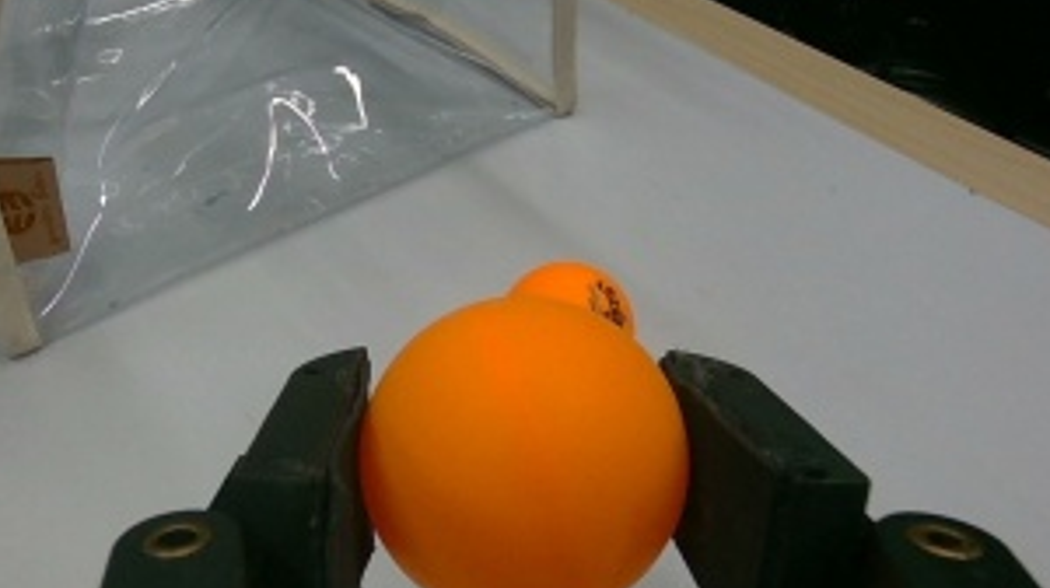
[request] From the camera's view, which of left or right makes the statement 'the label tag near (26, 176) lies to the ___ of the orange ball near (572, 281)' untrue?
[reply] right
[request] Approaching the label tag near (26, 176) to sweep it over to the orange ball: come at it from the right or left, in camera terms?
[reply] left
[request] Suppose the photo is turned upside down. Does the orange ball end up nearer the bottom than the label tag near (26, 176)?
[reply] no
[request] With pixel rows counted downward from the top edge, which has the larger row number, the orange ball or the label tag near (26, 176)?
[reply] the orange ball
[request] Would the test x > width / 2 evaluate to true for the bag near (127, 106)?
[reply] no
